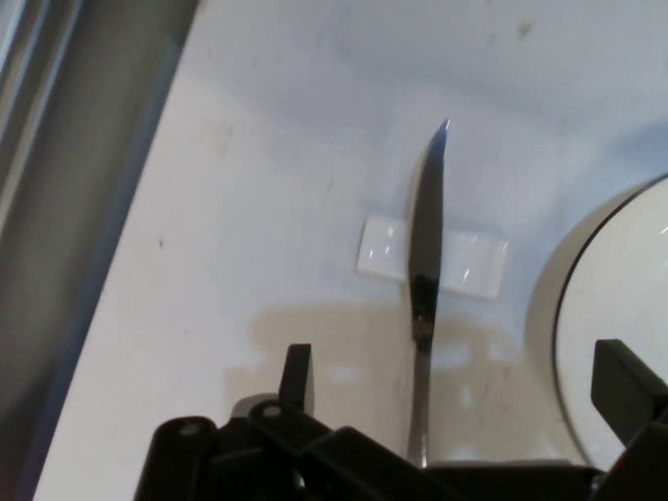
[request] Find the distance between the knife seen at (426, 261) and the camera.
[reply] 322 millimeters
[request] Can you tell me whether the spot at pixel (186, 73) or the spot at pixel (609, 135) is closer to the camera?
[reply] the spot at pixel (609, 135)
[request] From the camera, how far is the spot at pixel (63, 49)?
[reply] 353 millimeters
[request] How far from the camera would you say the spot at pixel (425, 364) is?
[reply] 325 millimeters
